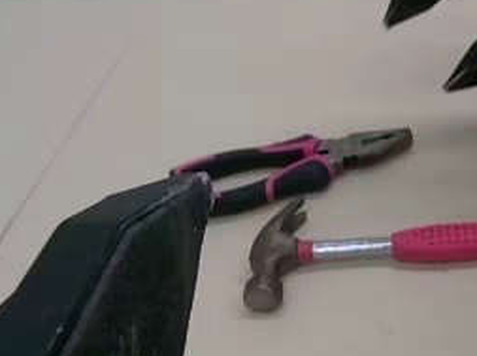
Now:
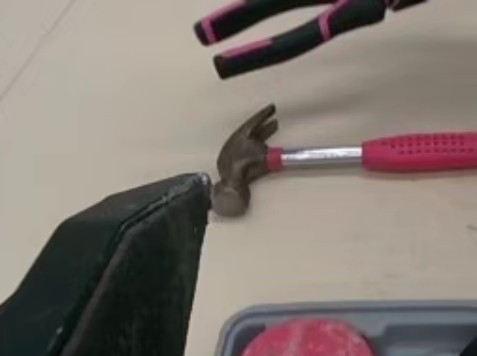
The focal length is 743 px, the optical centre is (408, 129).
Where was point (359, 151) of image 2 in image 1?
[389, 242]
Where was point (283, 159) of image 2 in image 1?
[314, 251]
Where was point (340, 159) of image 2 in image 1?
[370, 250]
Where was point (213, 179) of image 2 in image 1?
[245, 274]
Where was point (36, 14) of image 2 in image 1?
[62, 104]
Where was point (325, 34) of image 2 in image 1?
moved
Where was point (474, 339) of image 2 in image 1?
out of view
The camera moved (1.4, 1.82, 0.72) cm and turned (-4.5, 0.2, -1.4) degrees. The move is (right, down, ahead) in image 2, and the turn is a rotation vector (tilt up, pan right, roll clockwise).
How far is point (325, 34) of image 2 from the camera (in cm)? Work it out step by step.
Same point in image 1: it moved, so can't triangulate
Depth by eye ≈ 38.3 cm
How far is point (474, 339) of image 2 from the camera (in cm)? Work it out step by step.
Same point in image 1: out of view, so can't triangulate
Depth by eye ≈ 29.6 cm
